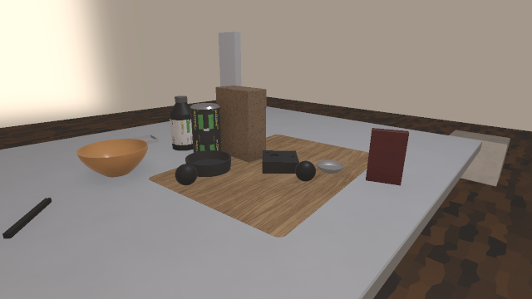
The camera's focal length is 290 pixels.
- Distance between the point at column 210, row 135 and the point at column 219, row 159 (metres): 0.058
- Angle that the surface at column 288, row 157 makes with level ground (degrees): 0
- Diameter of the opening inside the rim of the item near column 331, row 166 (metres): 0.055
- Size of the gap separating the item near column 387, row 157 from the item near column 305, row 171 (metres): 0.099
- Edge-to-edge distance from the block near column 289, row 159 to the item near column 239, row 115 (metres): 0.015
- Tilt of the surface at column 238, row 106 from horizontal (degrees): 90
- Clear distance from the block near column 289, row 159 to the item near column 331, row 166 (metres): 0.040
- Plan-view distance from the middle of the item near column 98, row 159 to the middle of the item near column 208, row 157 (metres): 0.184
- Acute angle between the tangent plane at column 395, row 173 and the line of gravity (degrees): 0
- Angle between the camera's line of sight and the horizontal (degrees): 18
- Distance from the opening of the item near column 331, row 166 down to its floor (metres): 0.009
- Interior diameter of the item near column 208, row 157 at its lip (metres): 0.090
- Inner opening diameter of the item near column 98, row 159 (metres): 0.124
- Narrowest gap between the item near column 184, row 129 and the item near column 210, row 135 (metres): 0.034
